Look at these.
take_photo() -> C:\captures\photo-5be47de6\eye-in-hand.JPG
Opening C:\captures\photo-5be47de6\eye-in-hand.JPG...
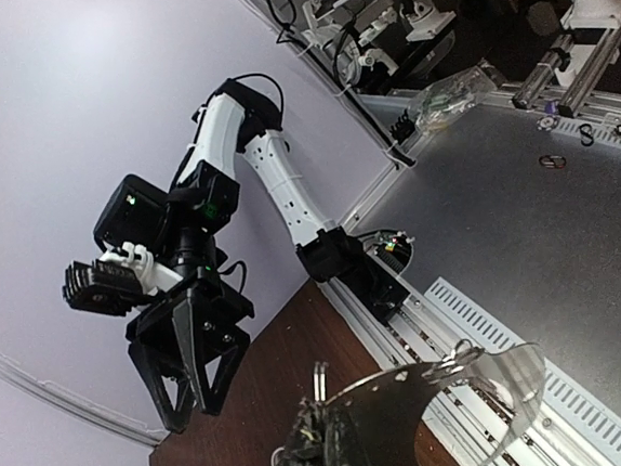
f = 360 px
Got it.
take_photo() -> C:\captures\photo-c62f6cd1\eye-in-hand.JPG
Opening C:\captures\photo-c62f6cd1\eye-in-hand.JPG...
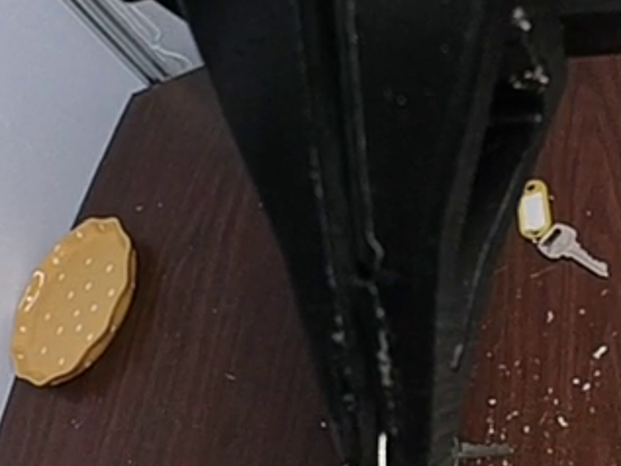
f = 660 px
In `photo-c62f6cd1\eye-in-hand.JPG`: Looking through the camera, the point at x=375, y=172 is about 3.0 inches away.
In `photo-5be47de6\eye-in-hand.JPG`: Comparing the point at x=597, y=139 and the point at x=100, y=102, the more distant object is the point at x=100, y=102.
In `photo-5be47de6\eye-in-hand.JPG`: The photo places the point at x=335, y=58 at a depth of 26.1 inches.
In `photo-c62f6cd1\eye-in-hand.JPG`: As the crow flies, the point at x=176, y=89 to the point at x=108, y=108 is 4.5 inches.
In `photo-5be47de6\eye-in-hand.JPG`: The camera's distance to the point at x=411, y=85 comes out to 41.1 inches.
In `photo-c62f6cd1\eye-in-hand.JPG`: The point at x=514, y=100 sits 4.1 inches from the camera.
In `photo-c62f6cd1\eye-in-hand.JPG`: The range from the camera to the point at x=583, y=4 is 4.0 inches.
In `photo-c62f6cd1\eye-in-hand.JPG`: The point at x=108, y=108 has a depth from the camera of 34.1 inches.
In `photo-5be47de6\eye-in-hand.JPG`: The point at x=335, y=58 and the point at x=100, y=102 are 18.2 inches apart.
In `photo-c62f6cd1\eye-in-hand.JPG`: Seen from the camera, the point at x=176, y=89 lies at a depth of 32.5 inches.
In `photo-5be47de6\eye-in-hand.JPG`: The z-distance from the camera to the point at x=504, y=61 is 77.6 inches.
